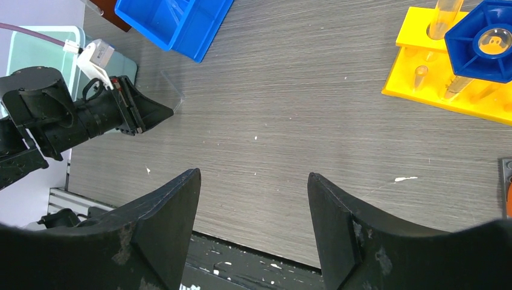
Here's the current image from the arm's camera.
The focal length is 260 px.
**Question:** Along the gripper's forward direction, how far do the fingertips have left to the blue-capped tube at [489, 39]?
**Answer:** roughly 0.082m

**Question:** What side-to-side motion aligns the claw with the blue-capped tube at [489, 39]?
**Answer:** right 0.156m

